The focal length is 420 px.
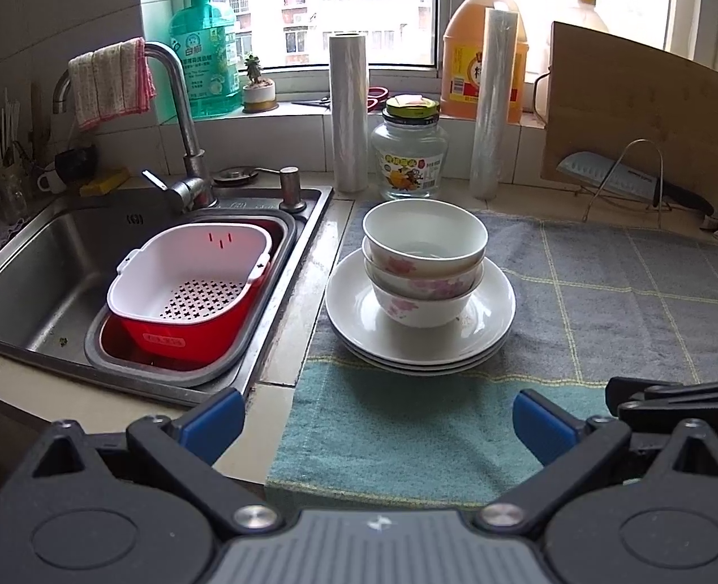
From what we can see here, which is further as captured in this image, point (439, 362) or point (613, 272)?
point (613, 272)

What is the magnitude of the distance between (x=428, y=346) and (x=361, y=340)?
62mm

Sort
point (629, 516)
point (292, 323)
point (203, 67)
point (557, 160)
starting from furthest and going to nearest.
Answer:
point (203, 67)
point (557, 160)
point (292, 323)
point (629, 516)

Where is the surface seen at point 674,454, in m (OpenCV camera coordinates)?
(0.065, 0.034, 0.064)

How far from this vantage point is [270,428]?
0.34 m

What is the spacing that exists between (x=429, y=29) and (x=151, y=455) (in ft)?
2.67

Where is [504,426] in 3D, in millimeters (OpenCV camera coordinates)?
(123, 114, 330)

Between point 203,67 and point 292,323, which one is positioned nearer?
point 292,323

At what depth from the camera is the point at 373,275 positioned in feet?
1.19

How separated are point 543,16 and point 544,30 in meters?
0.03

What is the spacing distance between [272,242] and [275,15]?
493mm

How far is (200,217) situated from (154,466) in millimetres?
625

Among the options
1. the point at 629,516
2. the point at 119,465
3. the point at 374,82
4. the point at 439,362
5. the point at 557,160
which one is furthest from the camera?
the point at 374,82

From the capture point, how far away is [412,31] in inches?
26.85

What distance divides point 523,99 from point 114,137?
2.661ft

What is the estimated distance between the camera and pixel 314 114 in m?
0.67

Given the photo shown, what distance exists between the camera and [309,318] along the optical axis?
1.467 feet

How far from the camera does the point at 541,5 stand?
0.58 meters

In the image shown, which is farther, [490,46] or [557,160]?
[557,160]

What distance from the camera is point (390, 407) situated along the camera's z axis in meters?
0.35

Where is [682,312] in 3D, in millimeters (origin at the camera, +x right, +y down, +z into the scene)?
(413, 26, 422)

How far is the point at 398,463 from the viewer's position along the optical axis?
31.2cm

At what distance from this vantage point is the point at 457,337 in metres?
0.39
